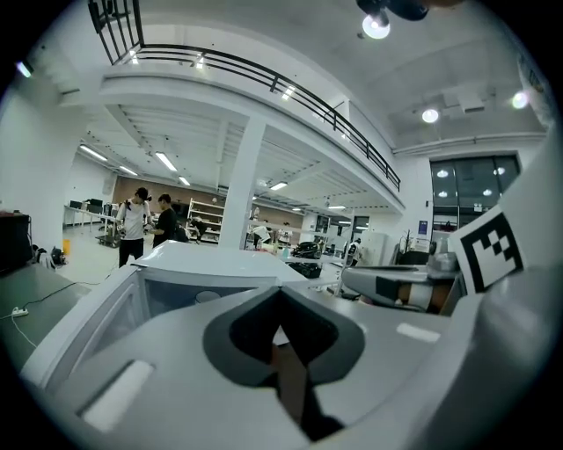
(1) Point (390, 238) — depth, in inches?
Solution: around 155 inches
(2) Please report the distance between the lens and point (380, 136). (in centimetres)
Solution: around 321 centimetres
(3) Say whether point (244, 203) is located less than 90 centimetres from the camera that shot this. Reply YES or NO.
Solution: NO
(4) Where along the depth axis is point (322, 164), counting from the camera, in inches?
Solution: around 92 inches
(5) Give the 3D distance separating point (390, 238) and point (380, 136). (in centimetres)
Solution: around 350 centimetres
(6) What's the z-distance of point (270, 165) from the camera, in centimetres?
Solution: around 298 centimetres
